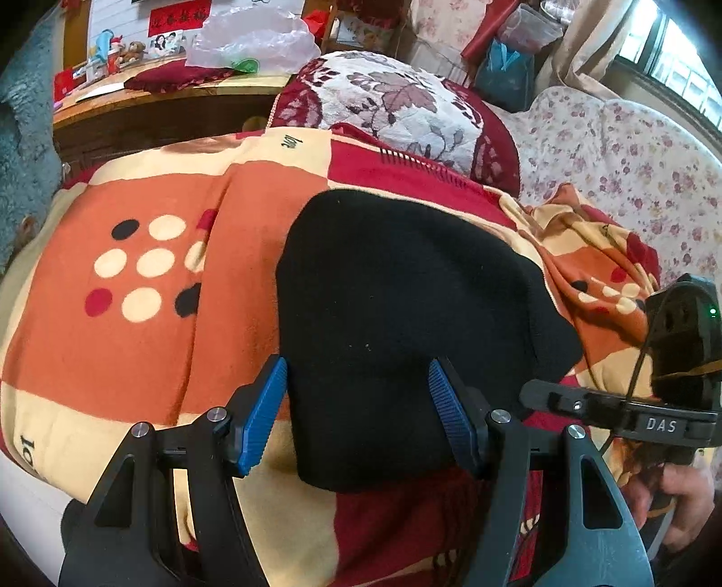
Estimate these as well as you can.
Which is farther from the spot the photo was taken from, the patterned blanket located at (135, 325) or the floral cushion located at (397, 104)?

floral cushion

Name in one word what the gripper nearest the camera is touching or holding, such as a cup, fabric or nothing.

Fabric

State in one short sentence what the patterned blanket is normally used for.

It is used to keep people warm on a bed or sofa.

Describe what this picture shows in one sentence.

A gripper with blue pads reaches toward a piece of black fabric lying on a colorful patterned blanket in a cluttered room, with another hand-held gripper on the right.

